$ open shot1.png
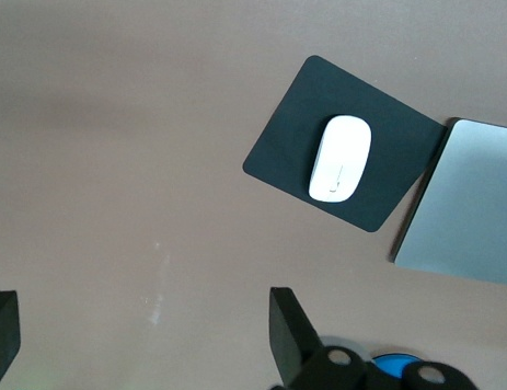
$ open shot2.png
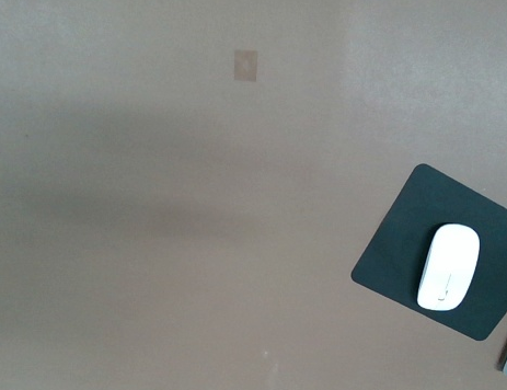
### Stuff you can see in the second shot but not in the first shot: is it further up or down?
up

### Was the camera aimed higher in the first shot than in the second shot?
no

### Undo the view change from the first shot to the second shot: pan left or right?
right

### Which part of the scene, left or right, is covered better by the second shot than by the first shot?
left

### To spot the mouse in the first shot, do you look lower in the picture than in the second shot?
no

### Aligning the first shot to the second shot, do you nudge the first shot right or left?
right

